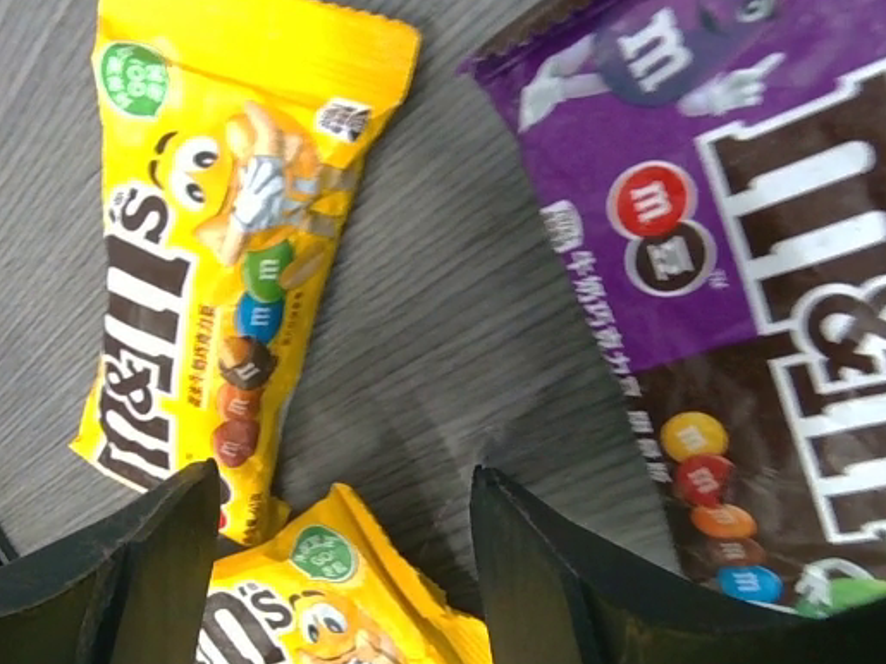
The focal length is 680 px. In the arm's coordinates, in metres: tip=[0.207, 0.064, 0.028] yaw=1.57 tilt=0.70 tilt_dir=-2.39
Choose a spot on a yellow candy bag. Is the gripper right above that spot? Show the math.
Yellow candy bag: pixel (322, 625)
Going straight down, the gripper lands at: (373, 454)
Error right in the picture ≈ -0.004 m
Error up in the picture ≈ -0.041 m
Picture right, in the arm's axes = (cos(yaw), sin(yaw)) = (cos(1.57), sin(1.57)) = (0.001, 1.000)
Picture up, in the arm's axes = (-sin(yaw), cos(yaw)) = (-1.000, 0.001)
Move = error right × picture right + error up × picture up = -0.004 × (0.001, 1.000) + (-0.041) × (-1.000, 0.001) = (0.041, -0.004) m
Target = tip + move = (0.207, 0.064) + (0.041, -0.004) = (0.248, 0.060) m
Length of the move = √(0.041² + (-0.004)²) = 0.041 m
Lined up (within 0.02 m)? 0.041 ≥ 0.02, so no
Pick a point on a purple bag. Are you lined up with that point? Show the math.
Purple bag: pixel (707, 133)
Going straight down, the gripper lands at: (373, 454)
Error right in the picture ≈ 0.060 m
Error up in the picture ≈ 0.073 m
Picture right, in the arm's axes = (cos(yaw), sin(yaw)) = (cos(1.57), sin(1.57)) = (0.001, 1.000)
Picture up, in the arm's axes = (-sin(yaw), cos(yaw)) = (-1.000, 0.001)
Move = error right × picture right + error up × picture up = 0.060 × (0.001, 1.000) + 0.073 × (-1.000, 0.001) = (-0.073, 0.060) m
Target = tip + move = (0.207, 0.064) + (-0.073, 0.060) = (0.134, 0.124) m
Length of the move = √((-0.073)² + 0.060²) = 0.094 m
Lined up (within 0.02 m)? 0.094 ≥ 0.02, so no
